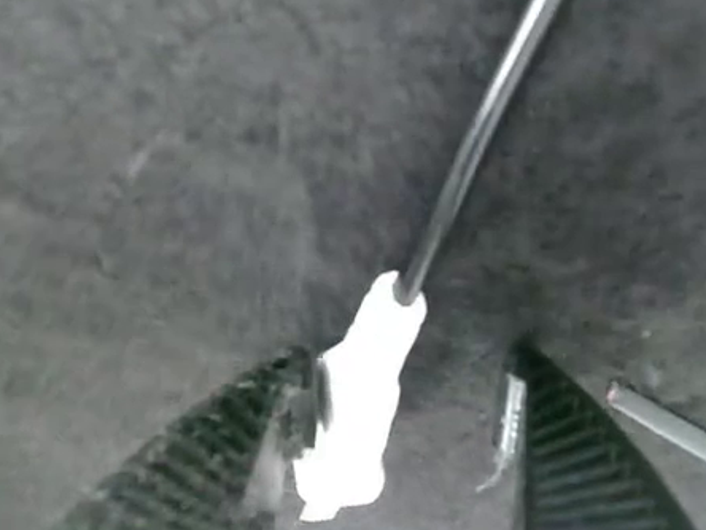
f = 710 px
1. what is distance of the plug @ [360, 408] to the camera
12.1 centimeters
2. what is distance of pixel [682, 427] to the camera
12.1 centimeters
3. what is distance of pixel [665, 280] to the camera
10.1 centimeters
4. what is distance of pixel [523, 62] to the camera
7.8 centimeters
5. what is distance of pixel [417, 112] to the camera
8.4 centimeters
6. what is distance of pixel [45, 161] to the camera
9.7 centimeters
